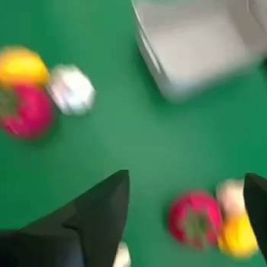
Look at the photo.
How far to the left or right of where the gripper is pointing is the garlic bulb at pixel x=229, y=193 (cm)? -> Approximately 7.7cm to the right.
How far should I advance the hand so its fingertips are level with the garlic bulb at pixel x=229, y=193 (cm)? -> Close to 19.7cm.
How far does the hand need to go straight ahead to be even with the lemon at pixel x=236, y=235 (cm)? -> 16.3cm ahead.
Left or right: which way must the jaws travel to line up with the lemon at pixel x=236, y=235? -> Right.
